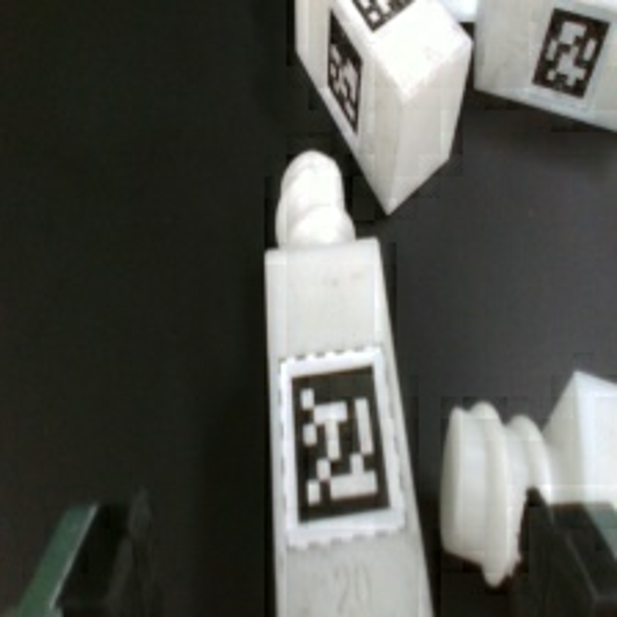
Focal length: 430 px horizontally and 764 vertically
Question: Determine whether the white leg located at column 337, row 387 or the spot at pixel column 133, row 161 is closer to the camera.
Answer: The white leg located at column 337, row 387.

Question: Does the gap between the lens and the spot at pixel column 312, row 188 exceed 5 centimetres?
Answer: yes

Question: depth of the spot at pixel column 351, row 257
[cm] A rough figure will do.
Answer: It's roughly 11 centimetres from the lens.

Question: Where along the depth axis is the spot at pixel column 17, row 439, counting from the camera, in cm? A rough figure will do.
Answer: Looks like 13 centimetres.

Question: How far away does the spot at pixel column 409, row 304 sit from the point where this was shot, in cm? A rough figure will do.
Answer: Its depth is about 14 centimetres.

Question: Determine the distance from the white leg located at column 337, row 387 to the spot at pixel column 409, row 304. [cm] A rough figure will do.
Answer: Looks like 5 centimetres.

